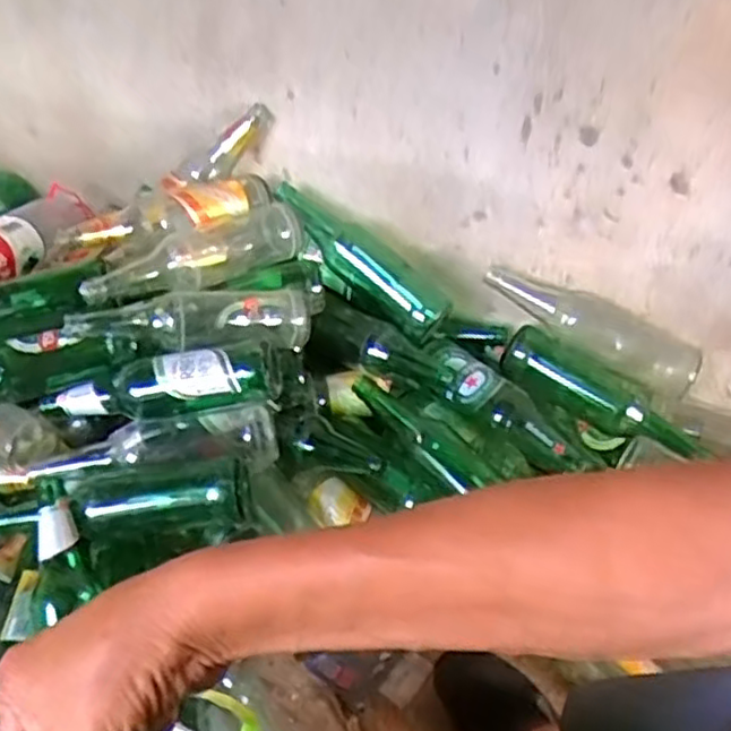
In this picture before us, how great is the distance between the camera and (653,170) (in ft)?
2.511

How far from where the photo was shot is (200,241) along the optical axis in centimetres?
89.5

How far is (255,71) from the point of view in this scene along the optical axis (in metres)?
0.873

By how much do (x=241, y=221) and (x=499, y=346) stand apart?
341 mm

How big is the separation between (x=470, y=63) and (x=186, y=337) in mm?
405

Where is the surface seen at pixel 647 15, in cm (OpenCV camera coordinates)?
(23.3, -29.0, 63.8)

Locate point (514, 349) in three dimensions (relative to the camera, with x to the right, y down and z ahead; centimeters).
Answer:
(17.5, -1.9, 90.9)

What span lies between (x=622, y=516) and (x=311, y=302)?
2.214 feet

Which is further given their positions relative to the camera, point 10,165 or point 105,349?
point 10,165

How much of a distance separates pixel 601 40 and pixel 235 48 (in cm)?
40.1

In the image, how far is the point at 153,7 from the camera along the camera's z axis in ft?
2.873

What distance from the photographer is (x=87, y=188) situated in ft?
3.632

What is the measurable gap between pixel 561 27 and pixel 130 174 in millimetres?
611

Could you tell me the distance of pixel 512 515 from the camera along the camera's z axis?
29.0 centimetres

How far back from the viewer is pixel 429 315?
0.913m

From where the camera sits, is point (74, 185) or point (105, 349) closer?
point (105, 349)

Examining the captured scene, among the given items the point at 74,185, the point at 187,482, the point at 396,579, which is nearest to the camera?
the point at 396,579

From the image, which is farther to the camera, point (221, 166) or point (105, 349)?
point (221, 166)

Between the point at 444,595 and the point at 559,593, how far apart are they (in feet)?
0.144

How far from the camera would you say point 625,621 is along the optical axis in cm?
28.1

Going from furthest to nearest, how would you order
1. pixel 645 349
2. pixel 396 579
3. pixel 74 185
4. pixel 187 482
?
1. pixel 74 185
2. pixel 645 349
3. pixel 187 482
4. pixel 396 579

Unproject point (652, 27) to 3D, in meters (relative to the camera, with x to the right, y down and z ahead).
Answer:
(0.241, -0.284, 0.648)

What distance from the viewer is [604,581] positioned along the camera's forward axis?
276mm
